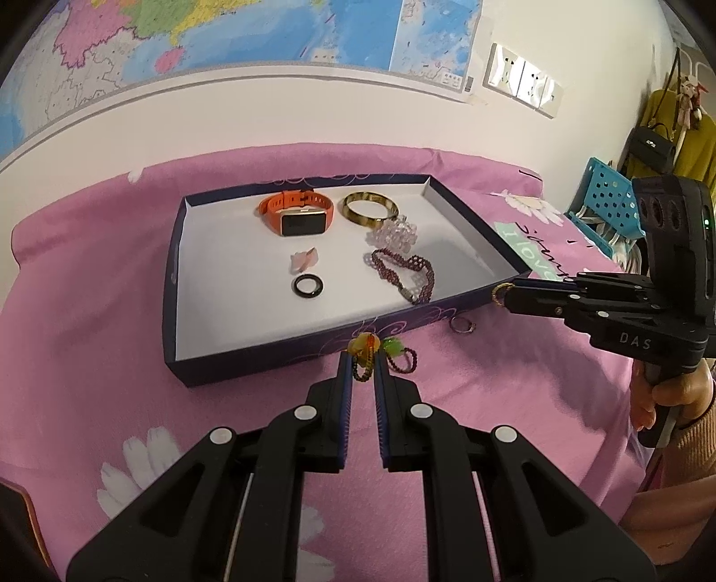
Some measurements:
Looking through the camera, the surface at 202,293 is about 184 millimetres away.
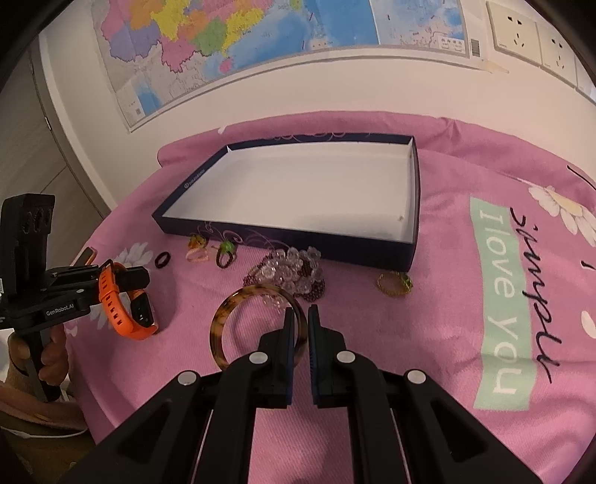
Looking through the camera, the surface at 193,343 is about 157 millimetres away.
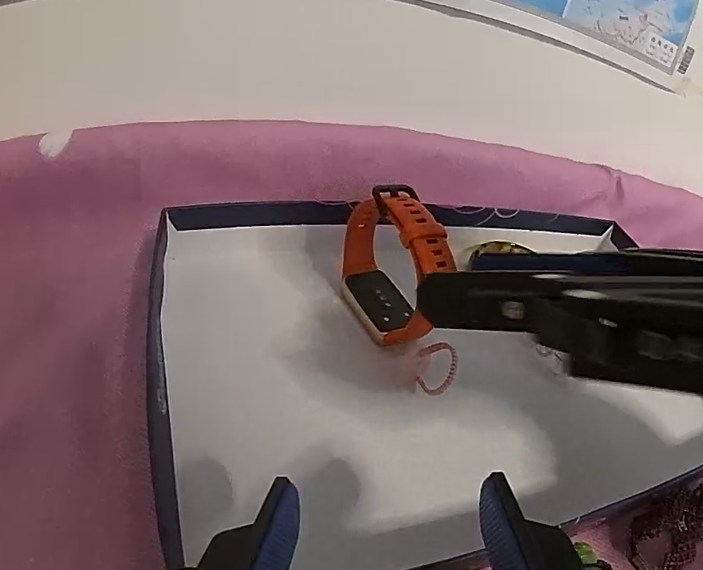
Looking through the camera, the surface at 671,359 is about 81 millimetres away.
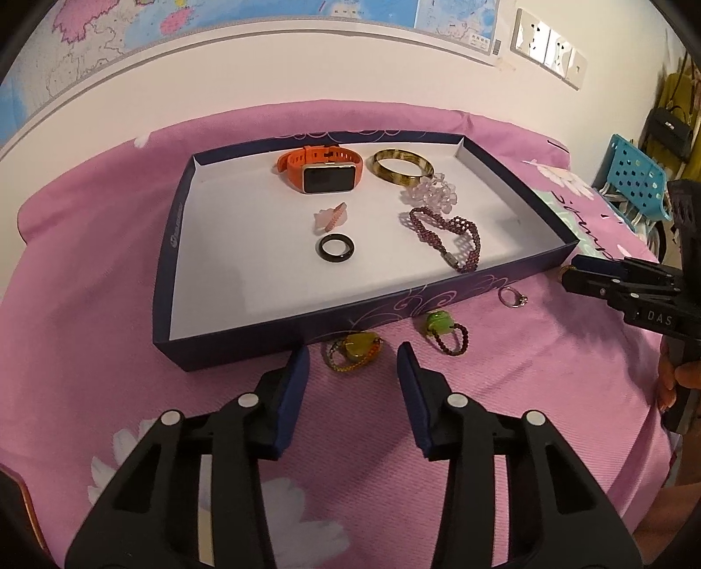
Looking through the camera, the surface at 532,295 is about 166 millimetres away.
